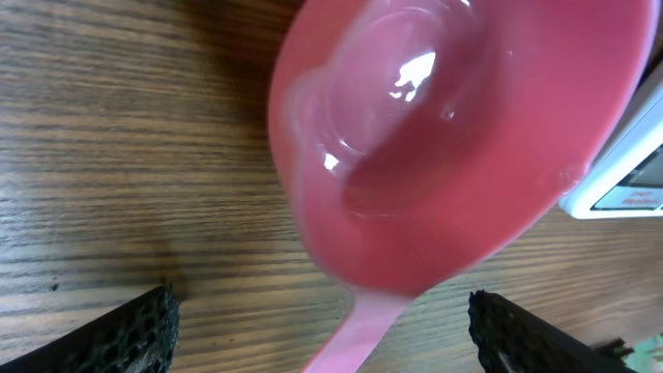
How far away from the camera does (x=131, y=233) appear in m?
0.082

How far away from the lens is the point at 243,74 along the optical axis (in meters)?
0.071

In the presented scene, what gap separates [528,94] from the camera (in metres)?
0.080

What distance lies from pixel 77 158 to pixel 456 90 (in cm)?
8.9

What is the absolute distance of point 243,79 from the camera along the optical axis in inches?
2.80

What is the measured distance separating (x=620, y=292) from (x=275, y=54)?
0.392m

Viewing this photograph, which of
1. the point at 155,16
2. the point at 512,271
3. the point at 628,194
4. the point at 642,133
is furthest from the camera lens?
the point at 512,271

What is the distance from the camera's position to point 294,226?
0.335ft

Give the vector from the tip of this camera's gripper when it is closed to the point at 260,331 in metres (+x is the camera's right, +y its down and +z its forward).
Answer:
(-0.026, 0.021, 0.032)

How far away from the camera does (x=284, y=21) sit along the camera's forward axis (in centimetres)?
6.8

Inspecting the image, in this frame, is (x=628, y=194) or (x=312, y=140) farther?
(x=628, y=194)

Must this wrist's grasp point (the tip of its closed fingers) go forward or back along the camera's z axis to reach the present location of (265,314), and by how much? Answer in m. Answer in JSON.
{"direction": "forward", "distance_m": 0.027}

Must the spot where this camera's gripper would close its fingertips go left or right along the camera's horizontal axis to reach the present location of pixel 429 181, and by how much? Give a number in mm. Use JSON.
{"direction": "right", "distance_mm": 28}

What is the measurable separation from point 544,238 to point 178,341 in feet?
0.583

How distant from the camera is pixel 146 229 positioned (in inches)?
3.27

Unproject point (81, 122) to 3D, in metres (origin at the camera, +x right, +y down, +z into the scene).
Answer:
(-0.048, -0.013, 0.064)

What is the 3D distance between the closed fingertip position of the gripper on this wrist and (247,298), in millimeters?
33

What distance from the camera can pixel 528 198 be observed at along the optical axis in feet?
0.273

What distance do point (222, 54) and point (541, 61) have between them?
0.228 feet

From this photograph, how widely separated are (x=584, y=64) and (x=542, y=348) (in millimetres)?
59

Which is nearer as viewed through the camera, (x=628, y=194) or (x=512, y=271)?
(x=628, y=194)

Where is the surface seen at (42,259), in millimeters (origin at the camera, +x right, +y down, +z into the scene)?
(-67, 17, 77)

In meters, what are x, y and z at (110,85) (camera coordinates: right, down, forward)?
(-0.042, -0.019, 0.063)

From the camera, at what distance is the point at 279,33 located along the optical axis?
6.9 centimetres

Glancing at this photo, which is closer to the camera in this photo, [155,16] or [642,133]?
[155,16]

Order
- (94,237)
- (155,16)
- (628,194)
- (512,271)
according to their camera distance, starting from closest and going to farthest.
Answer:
(155,16) < (94,237) < (628,194) < (512,271)

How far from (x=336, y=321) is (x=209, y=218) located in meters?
0.082
